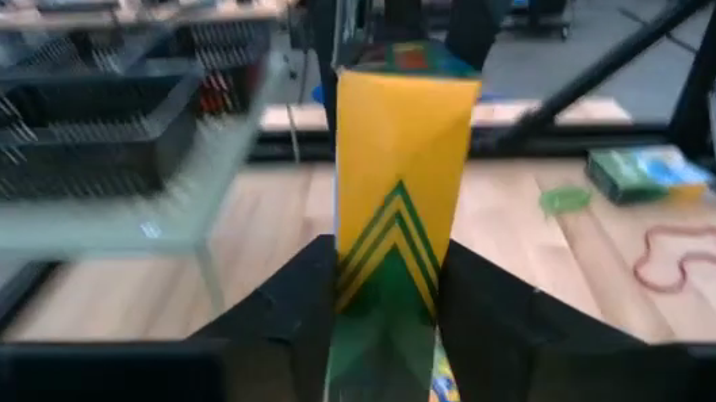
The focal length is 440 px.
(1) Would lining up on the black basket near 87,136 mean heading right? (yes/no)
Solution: No.
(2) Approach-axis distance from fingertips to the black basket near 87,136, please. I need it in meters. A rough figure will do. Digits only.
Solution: 0.15
